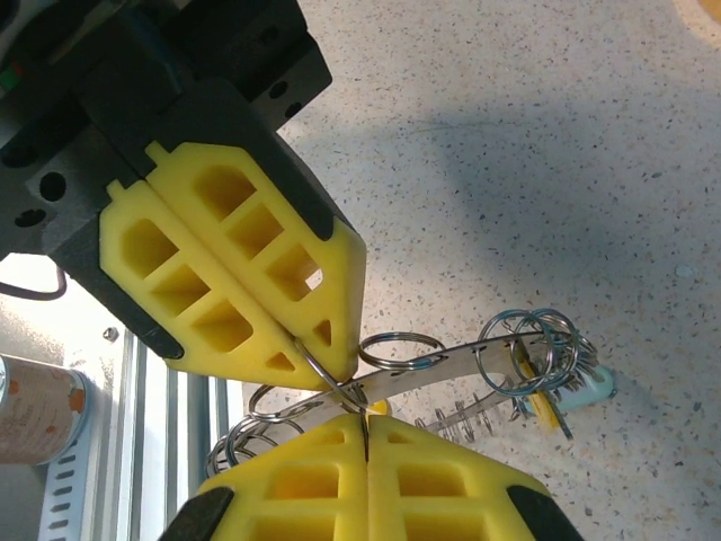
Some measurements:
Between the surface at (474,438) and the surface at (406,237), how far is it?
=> ~13.8 cm
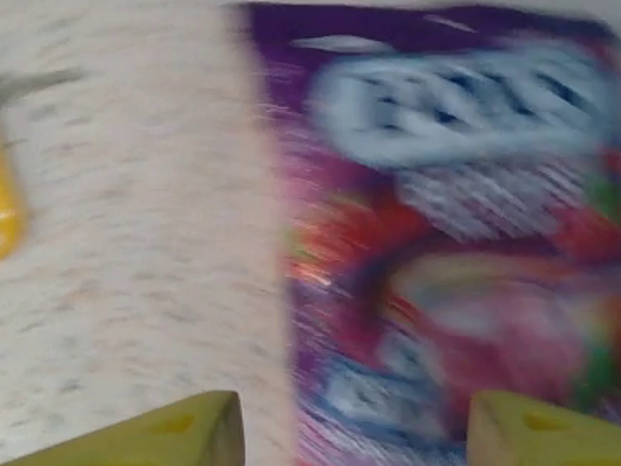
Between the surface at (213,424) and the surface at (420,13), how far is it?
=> ~17.3 cm
